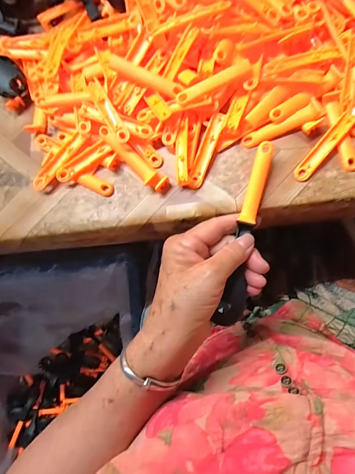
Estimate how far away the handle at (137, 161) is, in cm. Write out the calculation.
Endpoints: (99, 131), (168, 189)
True span ≈ 9.0 cm
Span in pixels = sqrt((168 - 99)^2 + (189 - 131)^2) = 90 px
Focal length ≈ 290 px
Distance = focal length * true span / span in pixels = 290 * 9.0 / 90 = 29.0 cm
